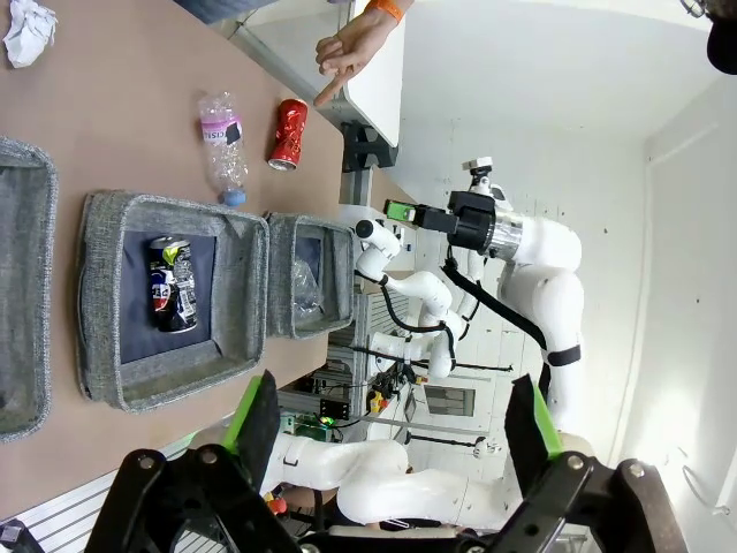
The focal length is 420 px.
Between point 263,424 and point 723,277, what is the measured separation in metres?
2.841

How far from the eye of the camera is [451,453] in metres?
3.433

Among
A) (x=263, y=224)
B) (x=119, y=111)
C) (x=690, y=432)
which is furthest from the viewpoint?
(x=690, y=432)

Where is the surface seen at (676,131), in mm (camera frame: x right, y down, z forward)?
(2377, -1179, 2518)

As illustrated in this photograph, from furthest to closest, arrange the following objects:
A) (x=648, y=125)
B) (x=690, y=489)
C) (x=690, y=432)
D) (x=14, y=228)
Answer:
(x=648, y=125) → (x=690, y=432) → (x=690, y=489) → (x=14, y=228)

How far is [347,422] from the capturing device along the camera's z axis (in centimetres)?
204.4

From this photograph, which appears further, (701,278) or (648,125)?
(648,125)

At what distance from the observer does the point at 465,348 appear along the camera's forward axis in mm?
3402

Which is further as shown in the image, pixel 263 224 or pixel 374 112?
pixel 374 112

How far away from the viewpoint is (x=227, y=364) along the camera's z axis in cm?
58.6

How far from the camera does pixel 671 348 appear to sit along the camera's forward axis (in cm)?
255.1

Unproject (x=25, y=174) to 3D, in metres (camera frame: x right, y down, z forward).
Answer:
(-0.285, -0.088, 0.248)

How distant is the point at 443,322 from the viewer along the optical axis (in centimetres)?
175.1

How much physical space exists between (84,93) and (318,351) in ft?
2.604

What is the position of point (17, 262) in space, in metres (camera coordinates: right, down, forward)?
(-0.302, -0.017, 0.262)

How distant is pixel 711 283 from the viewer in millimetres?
2079

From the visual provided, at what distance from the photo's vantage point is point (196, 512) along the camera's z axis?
0.306 feet

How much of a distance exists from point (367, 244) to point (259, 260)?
2.981 feet

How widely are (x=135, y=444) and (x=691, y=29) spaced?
2730 millimetres

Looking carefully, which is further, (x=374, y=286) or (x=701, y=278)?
(x=701, y=278)

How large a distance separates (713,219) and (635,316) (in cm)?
131.7

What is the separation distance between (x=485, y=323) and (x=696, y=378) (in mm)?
1762

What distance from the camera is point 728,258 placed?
188.1 cm
